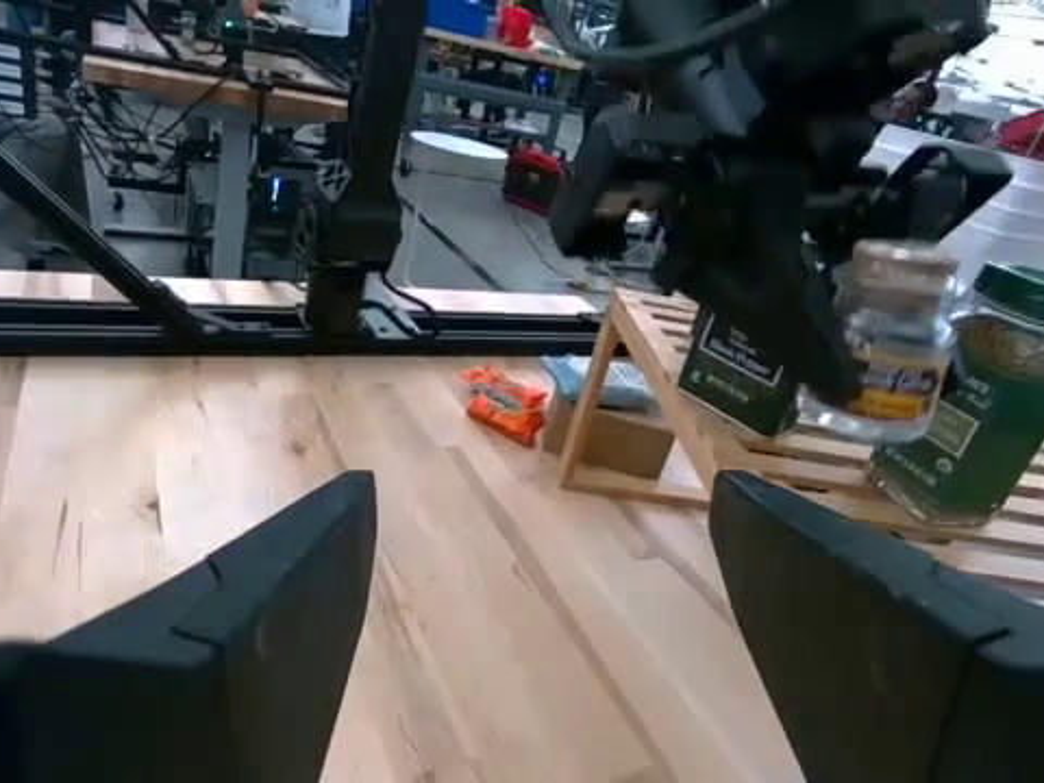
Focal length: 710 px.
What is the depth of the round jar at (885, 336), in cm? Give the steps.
Physical span: about 6.7 cm
Opposite edges: (858, 437), (912, 242)
Apparent span = sqrt((912 - 858)^2 + (437 - 242)^2) = 202 px
Depth = focal length * physical span / apparent span = 710 * 6.7 / 202 = 23.5 cm
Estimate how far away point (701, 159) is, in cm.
22.5
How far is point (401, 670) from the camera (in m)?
0.382
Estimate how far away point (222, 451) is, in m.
0.519
